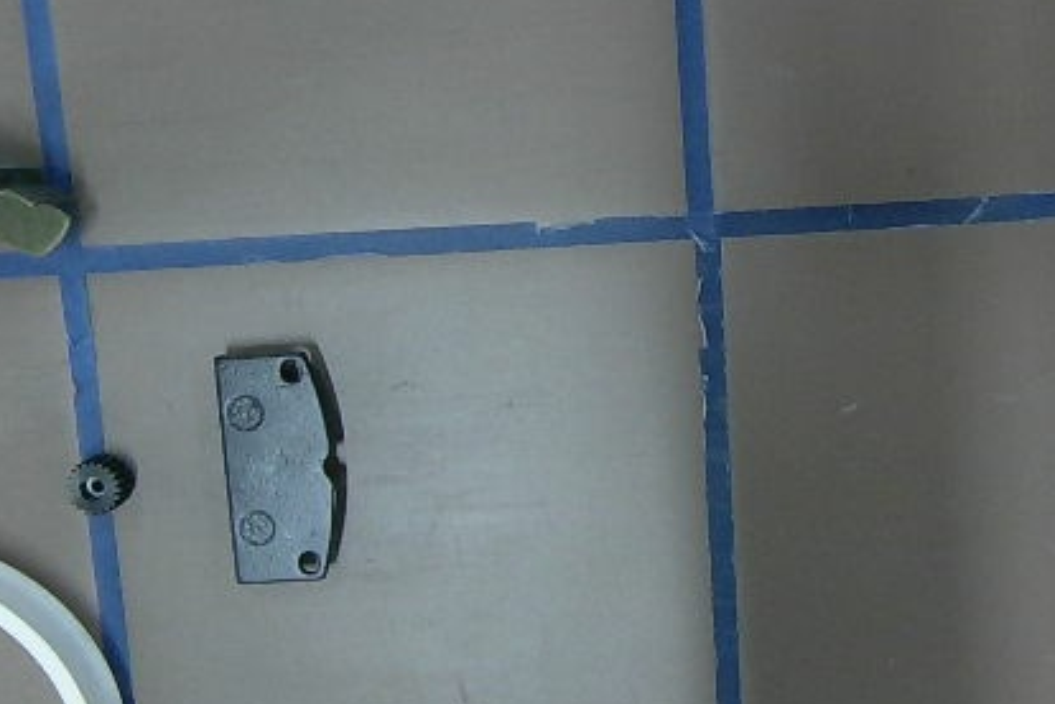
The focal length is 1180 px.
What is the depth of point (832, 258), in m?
0.450
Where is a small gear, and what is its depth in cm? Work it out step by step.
Position in the image: (103, 483)
Edge pixels: (70, 484), (133, 484)
Size in the image = 133 - 70 = 63 px
True size ~ 2.3 cm
Depth = focal length * true size / size in the image = 1180 * 2.3 / 63 = 43.1 cm
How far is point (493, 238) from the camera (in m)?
0.447
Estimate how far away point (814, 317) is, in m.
0.453
